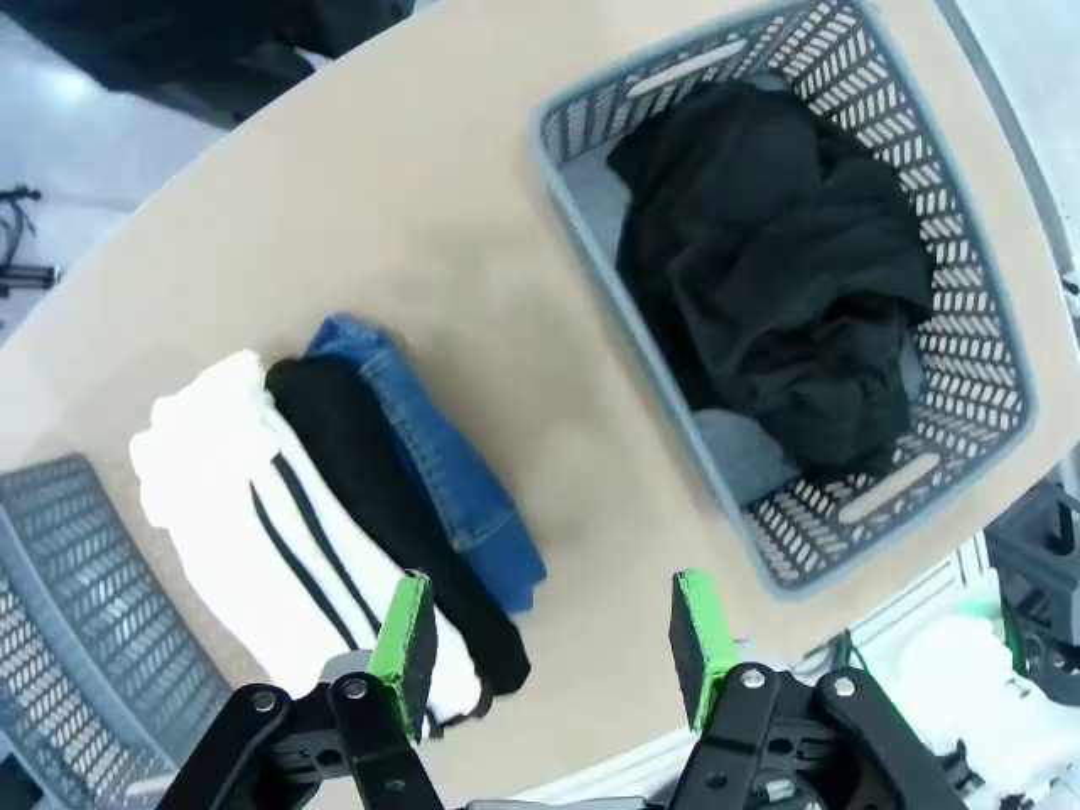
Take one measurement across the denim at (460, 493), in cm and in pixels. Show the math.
Physical size: about 22.5 cm
Opposite edges: (328, 318), (532, 588)
Apparent size = sqrt((532 - 328)^2 + (588 - 318)^2) = 338 px
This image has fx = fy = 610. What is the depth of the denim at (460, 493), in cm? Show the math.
Distance = focal length * physical size / apparent size = 610 * 22.5 / 338 = 40.6 cm
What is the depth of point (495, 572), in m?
0.383
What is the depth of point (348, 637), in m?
0.344
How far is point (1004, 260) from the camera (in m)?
0.406
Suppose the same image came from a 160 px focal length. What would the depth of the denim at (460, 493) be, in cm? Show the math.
Distance = focal length * physical size / apparent size = 160 * 22.5 / 338 = 10.7 cm
